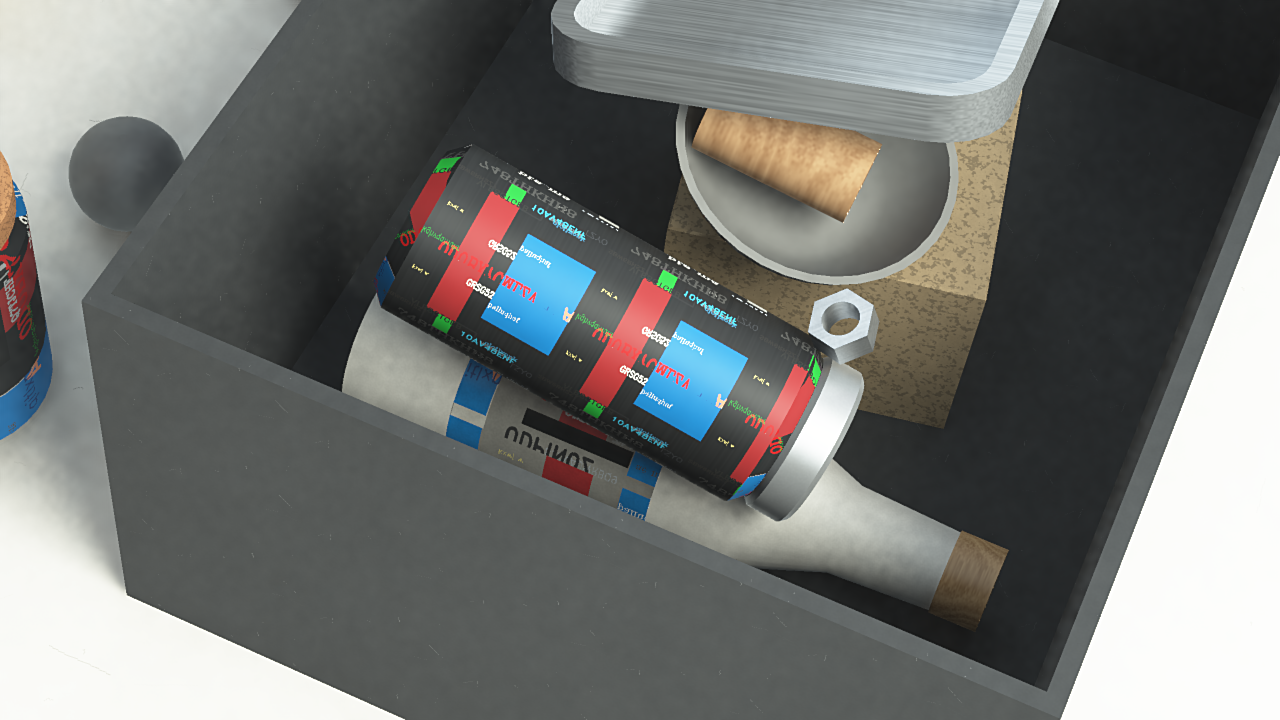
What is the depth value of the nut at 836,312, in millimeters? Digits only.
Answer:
816
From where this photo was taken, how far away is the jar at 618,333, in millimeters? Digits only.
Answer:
797
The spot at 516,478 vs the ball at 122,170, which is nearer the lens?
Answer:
spot at 516,478
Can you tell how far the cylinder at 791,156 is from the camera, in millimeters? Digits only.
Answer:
844
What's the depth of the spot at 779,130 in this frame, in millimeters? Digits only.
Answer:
844
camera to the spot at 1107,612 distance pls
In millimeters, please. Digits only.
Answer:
907
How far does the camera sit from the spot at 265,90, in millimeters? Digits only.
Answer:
795
